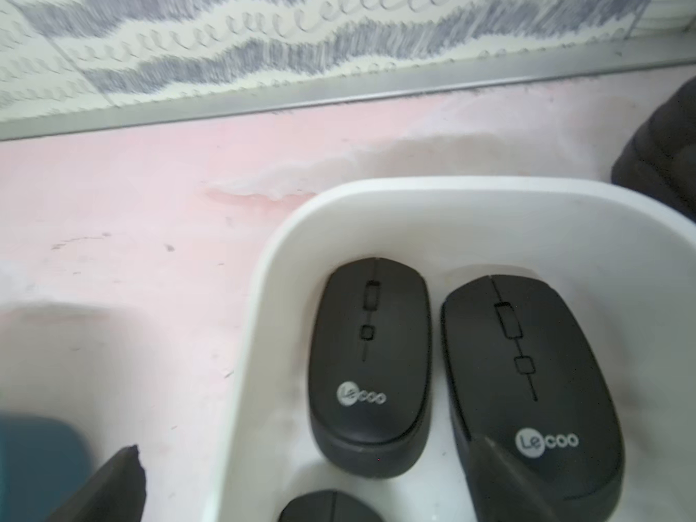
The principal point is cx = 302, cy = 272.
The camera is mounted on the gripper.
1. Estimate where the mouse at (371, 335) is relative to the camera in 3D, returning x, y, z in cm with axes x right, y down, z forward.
[3.2, 3.0, 16.2]
